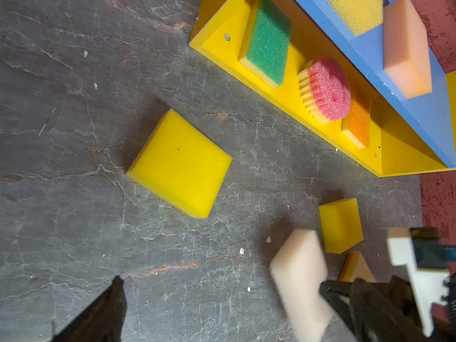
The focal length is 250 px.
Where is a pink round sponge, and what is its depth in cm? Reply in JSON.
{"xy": [324, 90], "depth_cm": 39.2}
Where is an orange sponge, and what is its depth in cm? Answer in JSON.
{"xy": [407, 57], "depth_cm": 28.8}
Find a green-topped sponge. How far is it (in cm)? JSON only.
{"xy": [266, 40], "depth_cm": 34.9}
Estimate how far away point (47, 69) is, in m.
0.211
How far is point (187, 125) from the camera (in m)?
0.253
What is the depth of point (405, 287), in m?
0.291
